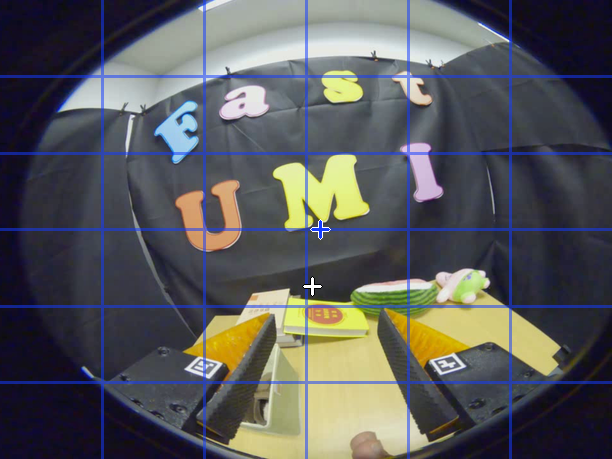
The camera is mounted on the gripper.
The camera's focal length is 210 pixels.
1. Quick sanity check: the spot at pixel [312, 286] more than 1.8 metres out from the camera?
No.
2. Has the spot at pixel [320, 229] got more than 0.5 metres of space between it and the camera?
Yes.
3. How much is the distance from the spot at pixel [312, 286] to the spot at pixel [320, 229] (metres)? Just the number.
0.285
